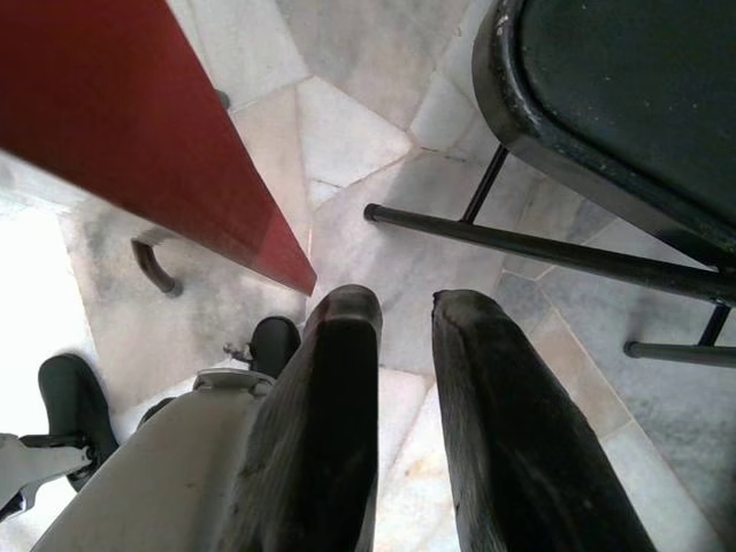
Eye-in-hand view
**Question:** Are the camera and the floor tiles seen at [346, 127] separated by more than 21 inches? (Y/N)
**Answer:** Y

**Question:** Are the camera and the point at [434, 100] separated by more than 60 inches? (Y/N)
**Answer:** N

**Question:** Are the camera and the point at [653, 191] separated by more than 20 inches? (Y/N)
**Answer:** N

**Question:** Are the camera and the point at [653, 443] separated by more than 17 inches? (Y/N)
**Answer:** Y

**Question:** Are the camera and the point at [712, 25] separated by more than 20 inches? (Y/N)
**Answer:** N

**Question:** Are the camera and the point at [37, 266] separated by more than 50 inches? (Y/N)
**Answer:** N

